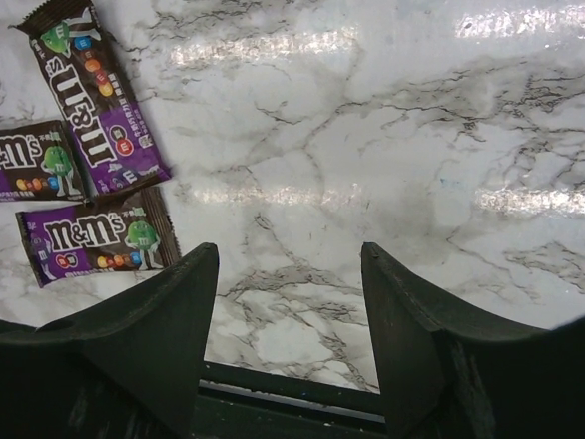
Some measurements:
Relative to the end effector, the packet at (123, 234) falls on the left.
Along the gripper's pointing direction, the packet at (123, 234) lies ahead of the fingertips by 3.3 in.
